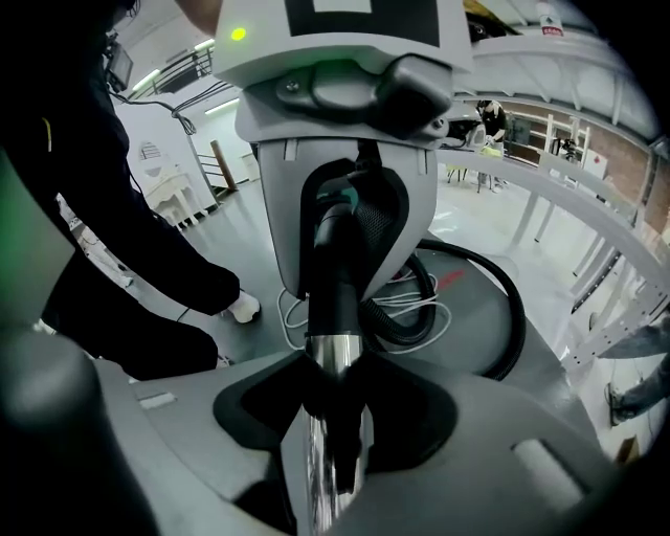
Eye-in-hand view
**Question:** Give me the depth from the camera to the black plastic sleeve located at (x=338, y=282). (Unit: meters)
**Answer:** around 0.098 m

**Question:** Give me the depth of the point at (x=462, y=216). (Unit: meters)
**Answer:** around 0.982 m

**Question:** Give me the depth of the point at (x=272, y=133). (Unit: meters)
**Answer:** around 0.070 m

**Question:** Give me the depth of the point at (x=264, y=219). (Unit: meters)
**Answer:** around 1.208 m

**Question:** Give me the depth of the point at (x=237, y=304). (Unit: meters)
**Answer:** around 0.504 m

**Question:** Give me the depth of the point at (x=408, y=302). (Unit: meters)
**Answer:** around 0.443 m

